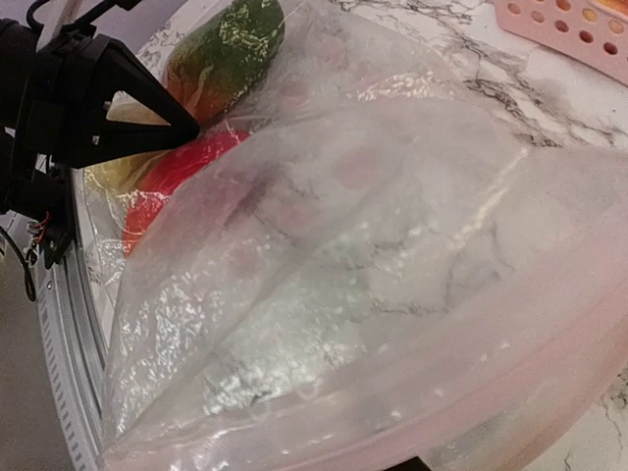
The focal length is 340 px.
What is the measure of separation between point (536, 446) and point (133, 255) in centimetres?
23.6

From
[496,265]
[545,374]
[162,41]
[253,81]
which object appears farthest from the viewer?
[162,41]

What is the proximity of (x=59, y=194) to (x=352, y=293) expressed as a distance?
396 millimetres

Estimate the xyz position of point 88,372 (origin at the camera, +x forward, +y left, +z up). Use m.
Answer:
(0.234, 0.189, -0.121)

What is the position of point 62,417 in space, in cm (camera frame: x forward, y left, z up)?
(23.7, 24.1, -18.1)

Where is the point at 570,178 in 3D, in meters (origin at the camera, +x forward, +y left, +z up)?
(0.123, -0.123, 0.026)

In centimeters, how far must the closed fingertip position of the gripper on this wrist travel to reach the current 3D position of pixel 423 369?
6.0

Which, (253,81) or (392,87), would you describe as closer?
(392,87)

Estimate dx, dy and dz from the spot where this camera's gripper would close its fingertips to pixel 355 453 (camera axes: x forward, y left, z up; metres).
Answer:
(0.035, -0.020, -0.048)

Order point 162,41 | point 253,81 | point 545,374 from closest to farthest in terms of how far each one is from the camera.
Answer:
point 545,374 < point 253,81 < point 162,41

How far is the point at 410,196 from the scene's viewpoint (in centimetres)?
15.9

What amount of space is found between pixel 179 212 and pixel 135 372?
0.354ft

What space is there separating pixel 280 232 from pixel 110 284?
0.558 ft

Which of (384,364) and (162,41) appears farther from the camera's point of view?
(162,41)

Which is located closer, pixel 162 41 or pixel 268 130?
pixel 268 130

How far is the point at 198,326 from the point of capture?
0.613ft

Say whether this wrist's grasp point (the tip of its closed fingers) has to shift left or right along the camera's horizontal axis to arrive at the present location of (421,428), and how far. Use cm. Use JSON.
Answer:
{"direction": "right", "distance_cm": 4.6}

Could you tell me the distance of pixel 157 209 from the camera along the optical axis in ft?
0.608

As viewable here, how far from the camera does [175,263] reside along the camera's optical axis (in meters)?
0.197

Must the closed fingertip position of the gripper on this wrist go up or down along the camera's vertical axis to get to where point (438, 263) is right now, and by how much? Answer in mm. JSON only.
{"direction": "up", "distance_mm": 38}

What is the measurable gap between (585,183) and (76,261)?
0.416 metres

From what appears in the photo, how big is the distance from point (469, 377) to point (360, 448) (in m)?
0.057

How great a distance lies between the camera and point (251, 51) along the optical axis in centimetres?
21.2

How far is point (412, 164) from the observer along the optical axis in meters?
0.164

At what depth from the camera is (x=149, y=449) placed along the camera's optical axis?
16.6 cm

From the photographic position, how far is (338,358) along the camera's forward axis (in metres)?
0.150

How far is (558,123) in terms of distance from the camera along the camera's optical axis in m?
0.132
